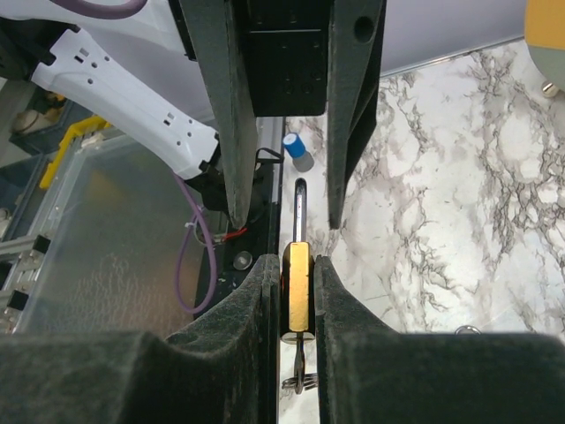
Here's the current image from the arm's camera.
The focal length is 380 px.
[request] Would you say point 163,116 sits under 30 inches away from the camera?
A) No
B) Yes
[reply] B) Yes
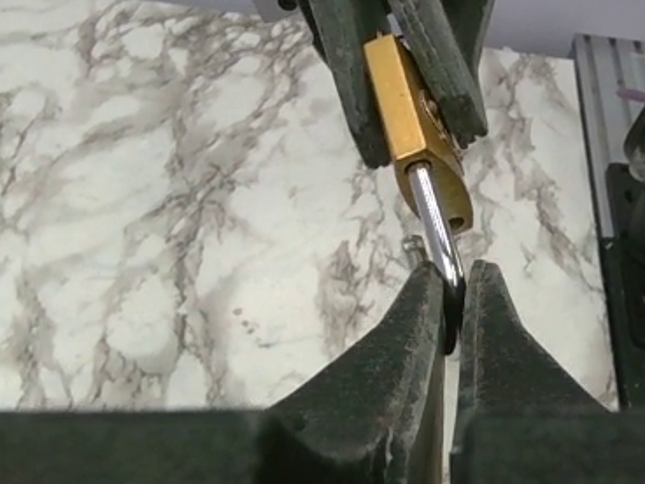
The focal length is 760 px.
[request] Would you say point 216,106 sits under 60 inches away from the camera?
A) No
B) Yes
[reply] B) Yes
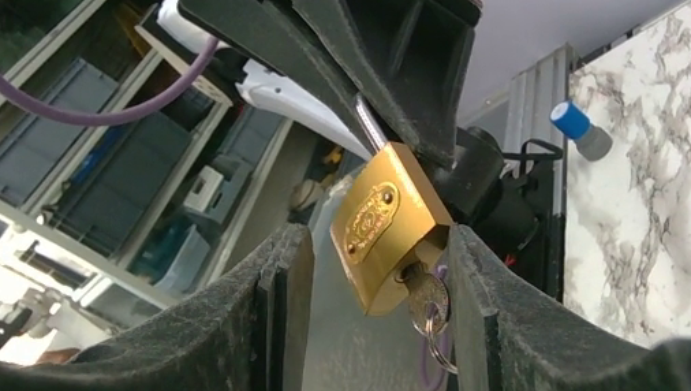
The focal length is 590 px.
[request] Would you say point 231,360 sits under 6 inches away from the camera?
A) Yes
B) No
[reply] A) Yes
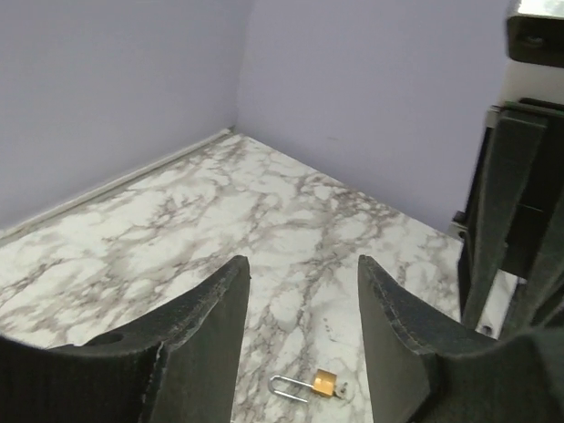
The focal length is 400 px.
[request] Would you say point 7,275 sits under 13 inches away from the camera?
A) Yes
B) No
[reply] B) No
